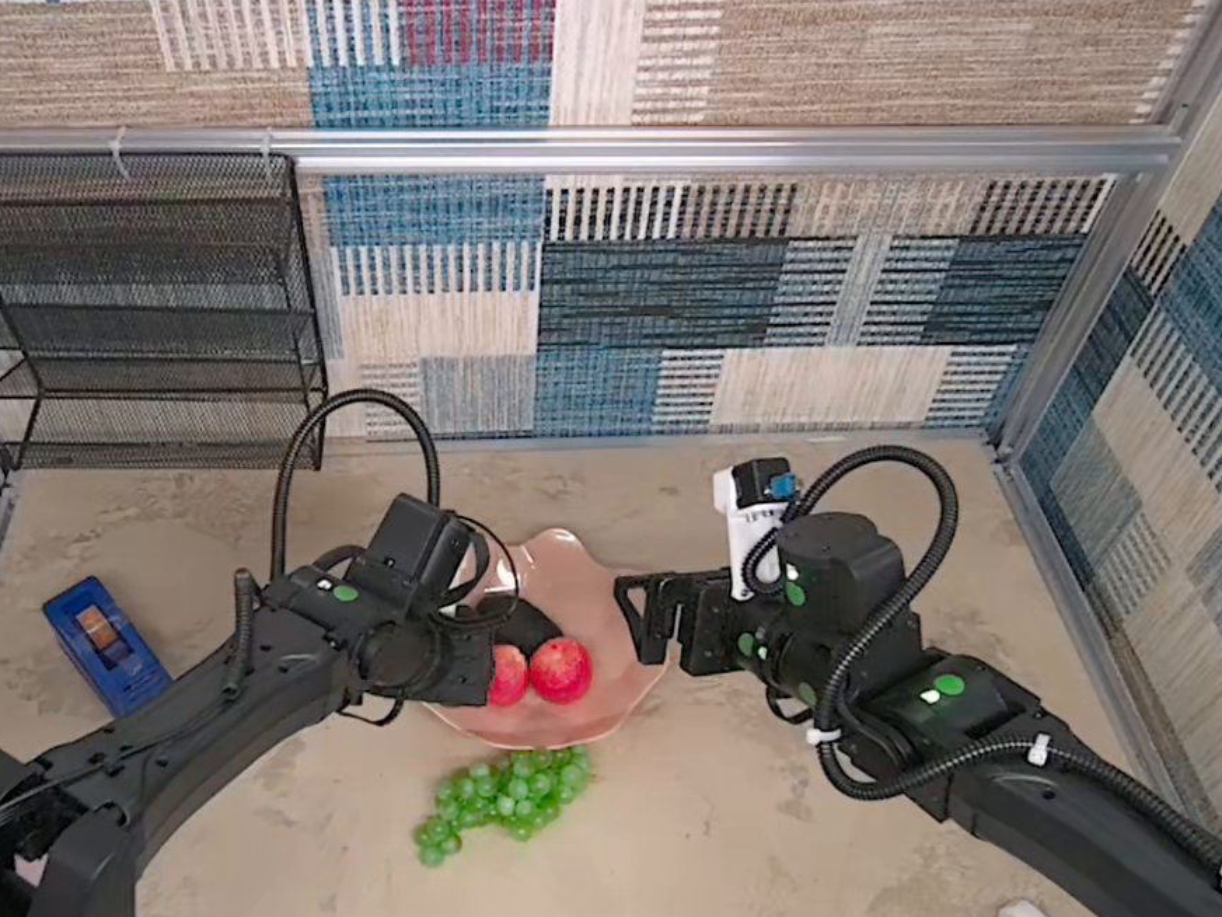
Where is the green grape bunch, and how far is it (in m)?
(516, 792), 0.900 m
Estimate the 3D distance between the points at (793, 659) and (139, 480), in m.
0.814
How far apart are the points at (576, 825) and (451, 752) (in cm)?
12.8
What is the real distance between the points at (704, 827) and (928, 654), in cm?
36.5
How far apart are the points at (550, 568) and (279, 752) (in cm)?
31.6
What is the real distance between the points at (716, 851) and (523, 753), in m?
0.190
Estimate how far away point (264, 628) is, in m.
0.608
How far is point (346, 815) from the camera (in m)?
0.952
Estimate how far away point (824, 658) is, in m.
0.642
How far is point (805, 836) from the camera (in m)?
0.937
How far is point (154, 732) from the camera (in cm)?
52.1
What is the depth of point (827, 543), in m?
0.613
